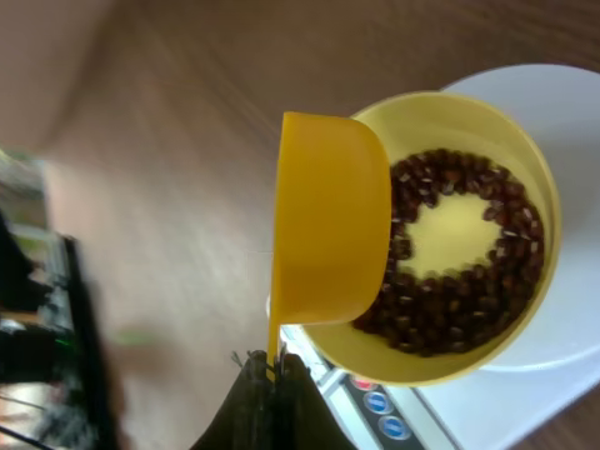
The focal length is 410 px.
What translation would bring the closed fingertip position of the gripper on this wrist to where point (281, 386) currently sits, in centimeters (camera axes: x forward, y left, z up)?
(-1.5, -0.1, 0.3)

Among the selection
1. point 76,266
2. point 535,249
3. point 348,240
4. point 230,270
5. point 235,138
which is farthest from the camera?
point 76,266

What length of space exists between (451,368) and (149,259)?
1.226ft

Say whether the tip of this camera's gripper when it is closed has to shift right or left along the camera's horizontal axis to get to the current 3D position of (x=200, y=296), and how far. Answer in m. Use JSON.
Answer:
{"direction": "left", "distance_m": 0.088}

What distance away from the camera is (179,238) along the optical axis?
418 millimetres

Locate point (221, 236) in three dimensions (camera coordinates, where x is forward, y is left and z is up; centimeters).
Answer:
(37.3, 7.3, -1.1)

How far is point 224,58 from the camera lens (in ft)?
1.45

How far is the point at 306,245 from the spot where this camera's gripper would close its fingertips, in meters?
0.03

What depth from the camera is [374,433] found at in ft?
0.72

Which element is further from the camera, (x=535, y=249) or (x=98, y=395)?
(x=98, y=395)

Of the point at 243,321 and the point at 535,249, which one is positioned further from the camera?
the point at 243,321

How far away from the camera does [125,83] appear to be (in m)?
0.62

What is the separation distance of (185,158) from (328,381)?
300 millimetres

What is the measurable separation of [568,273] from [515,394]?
0.06 metres

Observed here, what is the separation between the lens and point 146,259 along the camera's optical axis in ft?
1.48

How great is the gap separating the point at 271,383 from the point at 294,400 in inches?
0.42

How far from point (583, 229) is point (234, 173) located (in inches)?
11.18

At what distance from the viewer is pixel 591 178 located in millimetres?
167

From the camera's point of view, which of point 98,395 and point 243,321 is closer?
point 243,321

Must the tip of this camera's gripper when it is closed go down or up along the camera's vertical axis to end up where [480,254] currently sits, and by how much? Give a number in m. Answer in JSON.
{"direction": "up", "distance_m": 0.022}

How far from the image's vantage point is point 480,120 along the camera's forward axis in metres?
0.17

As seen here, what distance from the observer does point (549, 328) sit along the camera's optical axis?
166mm

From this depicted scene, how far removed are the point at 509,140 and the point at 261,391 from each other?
14.5 centimetres

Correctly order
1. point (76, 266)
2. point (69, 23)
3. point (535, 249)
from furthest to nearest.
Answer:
point (69, 23) → point (76, 266) → point (535, 249)

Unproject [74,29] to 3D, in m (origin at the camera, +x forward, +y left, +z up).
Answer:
(0.748, 0.431, 0.374)

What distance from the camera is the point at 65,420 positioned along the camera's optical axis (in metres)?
0.43

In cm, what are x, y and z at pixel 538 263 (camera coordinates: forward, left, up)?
(16.2, -9.3, -1.5)
